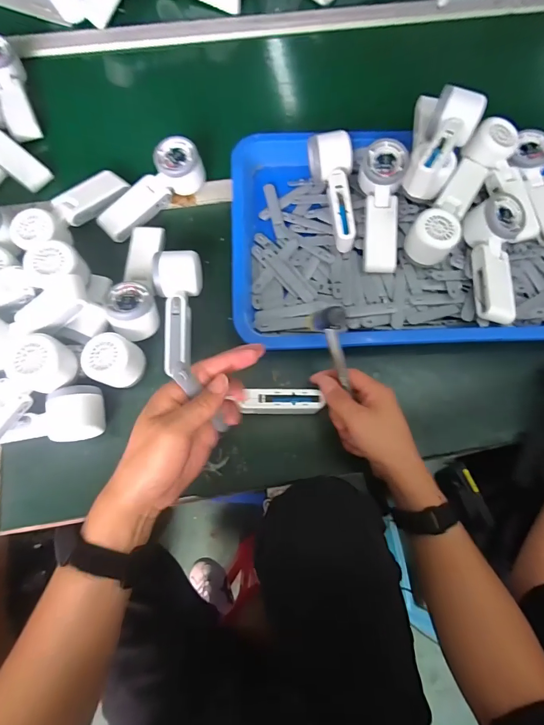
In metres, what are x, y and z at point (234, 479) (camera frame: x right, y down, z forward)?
(-0.045, 0.141, 0.459)

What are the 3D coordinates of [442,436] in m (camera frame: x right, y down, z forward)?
(0.210, 0.091, 0.470)

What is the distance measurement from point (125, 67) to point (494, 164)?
737 mm

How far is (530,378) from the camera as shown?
0.485 meters

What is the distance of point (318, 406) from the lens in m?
0.442

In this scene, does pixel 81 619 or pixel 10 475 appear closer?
pixel 81 619

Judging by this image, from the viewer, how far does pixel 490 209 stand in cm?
48.5

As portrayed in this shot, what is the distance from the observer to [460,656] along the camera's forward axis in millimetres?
369

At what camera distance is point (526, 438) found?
1.555ft

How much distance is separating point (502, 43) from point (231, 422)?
2.991ft

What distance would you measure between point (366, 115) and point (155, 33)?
0.534 m

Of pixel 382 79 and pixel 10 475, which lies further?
pixel 382 79

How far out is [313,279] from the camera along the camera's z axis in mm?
529

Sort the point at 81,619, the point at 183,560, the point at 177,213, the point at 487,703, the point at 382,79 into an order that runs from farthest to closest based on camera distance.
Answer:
the point at 183,560
the point at 382,79
the point at 177,213
the point at 487,703
the point at 81,619

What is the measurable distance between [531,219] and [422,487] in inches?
16.10

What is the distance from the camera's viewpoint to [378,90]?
928 millimetres

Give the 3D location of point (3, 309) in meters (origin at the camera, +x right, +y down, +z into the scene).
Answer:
(-0.314, -0.062, 0.447)

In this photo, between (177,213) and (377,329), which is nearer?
(377,329)

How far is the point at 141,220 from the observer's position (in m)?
0.536

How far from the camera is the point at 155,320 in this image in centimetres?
49.2

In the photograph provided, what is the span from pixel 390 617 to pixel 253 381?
0.951ft

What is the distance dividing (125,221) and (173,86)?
1.919 ft

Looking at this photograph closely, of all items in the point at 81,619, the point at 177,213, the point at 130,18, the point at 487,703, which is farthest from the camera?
the point at 130,18
